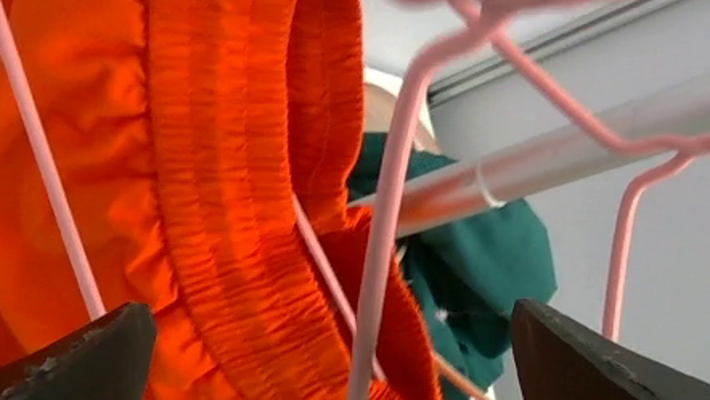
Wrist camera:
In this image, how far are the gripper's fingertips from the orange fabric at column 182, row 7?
roughly 9.9 cm
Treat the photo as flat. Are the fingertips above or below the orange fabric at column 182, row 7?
below
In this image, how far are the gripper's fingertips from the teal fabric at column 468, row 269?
roughly 39.5 cm
